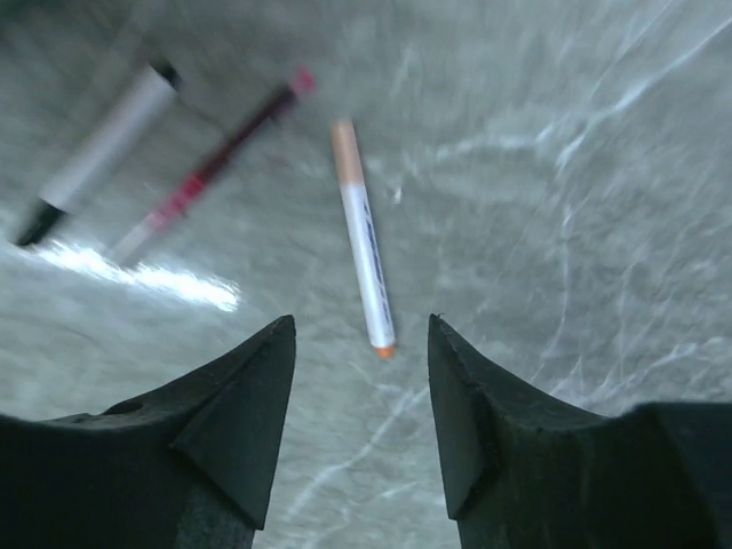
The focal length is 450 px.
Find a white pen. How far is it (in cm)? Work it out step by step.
Pixel: (364, 235)
Opposite edges: (339, 121), (386, 356)
Apparent size = √((386 − 339)² + (356 − 121)²) = 240 px
Actual size ≈ 12.7 cm
Distance = focal length × actual size / apparent size = 450 × 12.7 / 240 = 23.8 cm
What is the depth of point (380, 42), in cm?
22.4
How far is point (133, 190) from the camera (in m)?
0.235
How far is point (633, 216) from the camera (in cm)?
23.9
